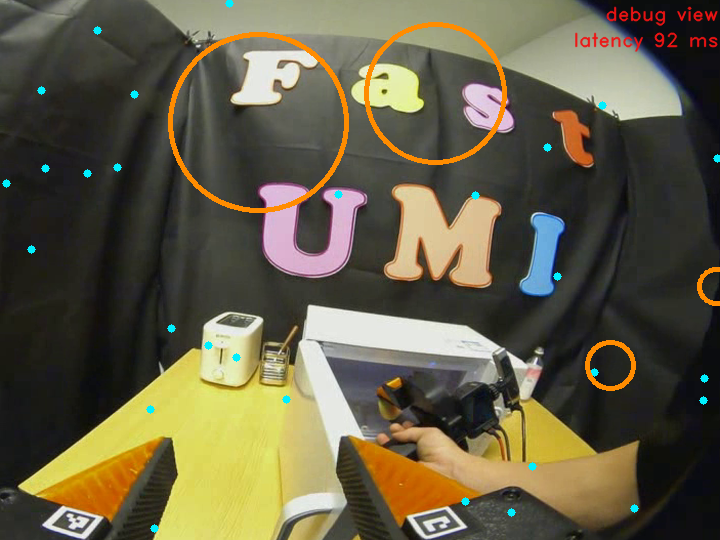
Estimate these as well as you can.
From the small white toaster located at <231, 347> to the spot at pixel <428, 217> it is 67 cm.
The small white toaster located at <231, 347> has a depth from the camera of 67 cm.
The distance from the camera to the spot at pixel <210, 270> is 92 cm.
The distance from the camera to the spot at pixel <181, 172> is 87 cm.
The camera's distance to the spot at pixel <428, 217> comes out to 94 cm.
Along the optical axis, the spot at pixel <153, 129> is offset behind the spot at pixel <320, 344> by 26 cm.
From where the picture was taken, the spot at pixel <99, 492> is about 6 cm away.
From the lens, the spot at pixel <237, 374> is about 68 cm away.
